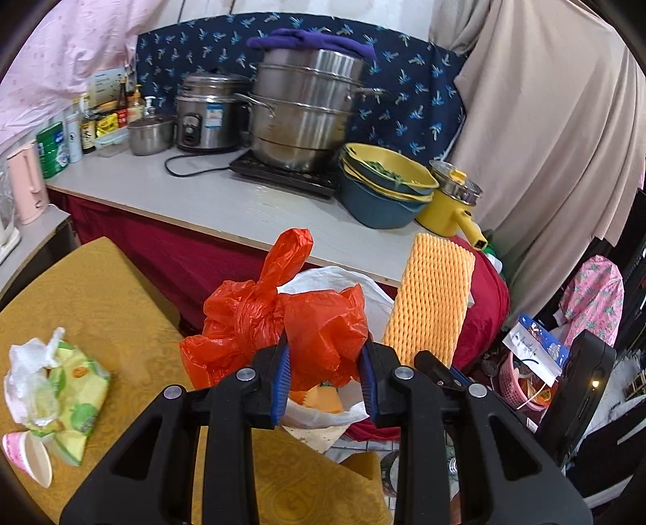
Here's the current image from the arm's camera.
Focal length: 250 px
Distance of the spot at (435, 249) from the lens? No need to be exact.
Looking through the camera, the spot at (435, 249) is about 217 millimetres away.
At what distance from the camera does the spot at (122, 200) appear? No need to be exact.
From the viewpoint of this photo, the spot at (122, 200) is 424 millimetres away.
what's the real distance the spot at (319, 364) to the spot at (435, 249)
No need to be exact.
The estimated distance from the spot at (435, 249) to the spot at (319, 364) is 168 millimetres.
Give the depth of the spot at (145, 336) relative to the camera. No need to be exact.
The spot at (145, 336) appears at a camera distance of 272 millimetres.
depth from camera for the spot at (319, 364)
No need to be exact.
In camera coordinates, the spot at (319, 364) has a depth of 98 millimetres.
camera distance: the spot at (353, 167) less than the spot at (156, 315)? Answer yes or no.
No
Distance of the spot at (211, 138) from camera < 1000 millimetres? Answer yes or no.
Yes
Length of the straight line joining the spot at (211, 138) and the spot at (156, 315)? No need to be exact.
The straight-line distance between the spot at (211, 138) and the spot at (156, 315) is 564 millimetres.
